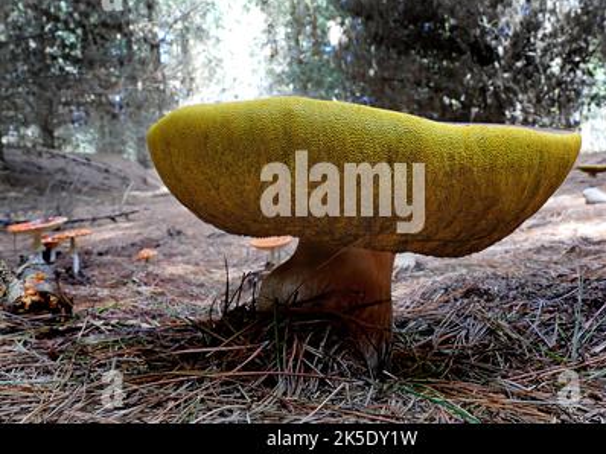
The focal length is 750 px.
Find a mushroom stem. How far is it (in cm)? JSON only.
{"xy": [338, 291], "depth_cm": 35.5}
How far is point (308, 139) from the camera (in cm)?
27.7
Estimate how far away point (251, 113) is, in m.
0.276
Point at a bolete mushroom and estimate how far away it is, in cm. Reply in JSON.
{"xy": [361, 207], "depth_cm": 29.6}
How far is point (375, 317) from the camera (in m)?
0.358
